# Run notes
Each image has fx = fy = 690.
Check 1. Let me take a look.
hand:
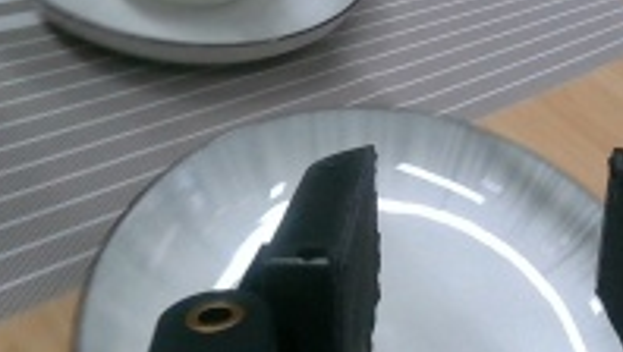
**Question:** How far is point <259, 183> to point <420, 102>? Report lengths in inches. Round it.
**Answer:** 5 in

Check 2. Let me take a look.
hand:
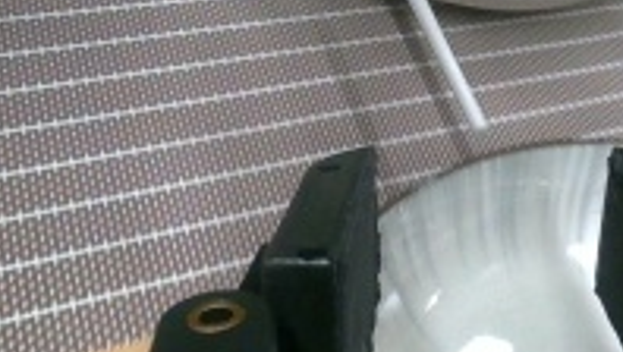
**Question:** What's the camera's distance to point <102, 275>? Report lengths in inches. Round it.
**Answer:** 7 in

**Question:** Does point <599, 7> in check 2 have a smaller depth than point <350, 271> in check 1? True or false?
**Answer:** false

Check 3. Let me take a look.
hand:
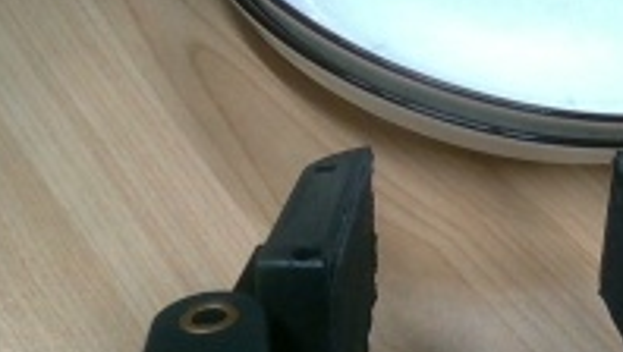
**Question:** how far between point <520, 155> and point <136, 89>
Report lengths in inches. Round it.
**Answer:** 4 in

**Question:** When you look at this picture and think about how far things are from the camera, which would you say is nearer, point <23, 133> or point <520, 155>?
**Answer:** point <520, 155>

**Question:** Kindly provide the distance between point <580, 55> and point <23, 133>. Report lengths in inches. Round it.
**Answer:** 5 in

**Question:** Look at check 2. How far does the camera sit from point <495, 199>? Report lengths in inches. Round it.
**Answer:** 6 in

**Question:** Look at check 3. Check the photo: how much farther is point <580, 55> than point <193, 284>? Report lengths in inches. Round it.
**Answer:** 1 in

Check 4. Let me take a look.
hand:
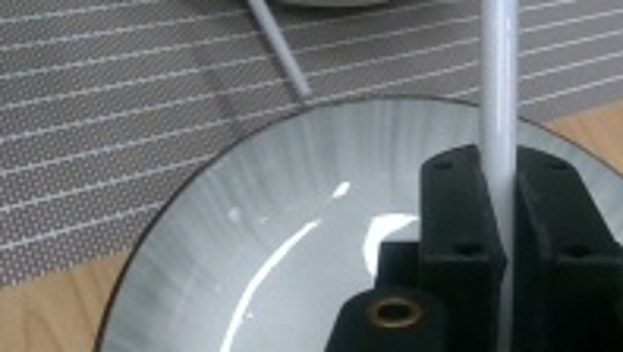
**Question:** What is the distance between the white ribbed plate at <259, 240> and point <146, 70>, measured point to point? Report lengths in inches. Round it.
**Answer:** 4 in

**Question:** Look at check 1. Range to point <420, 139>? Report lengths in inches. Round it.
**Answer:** 10 in

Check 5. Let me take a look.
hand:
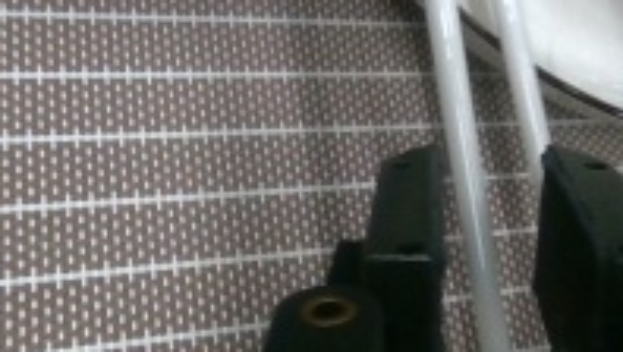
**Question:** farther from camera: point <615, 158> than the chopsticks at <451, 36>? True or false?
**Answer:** true

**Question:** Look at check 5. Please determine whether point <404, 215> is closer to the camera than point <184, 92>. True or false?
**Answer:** true

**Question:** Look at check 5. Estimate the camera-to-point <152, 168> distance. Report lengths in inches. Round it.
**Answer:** 5 in

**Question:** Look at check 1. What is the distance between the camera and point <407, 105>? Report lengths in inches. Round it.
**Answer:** 13 in

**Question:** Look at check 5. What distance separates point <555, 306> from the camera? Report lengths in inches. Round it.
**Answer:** 3 in

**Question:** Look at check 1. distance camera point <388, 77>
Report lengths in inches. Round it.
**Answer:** 14 in

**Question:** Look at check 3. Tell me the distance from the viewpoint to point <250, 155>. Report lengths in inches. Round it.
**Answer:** 6 in

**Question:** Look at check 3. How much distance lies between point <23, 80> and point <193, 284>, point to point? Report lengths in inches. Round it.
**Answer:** 3 in

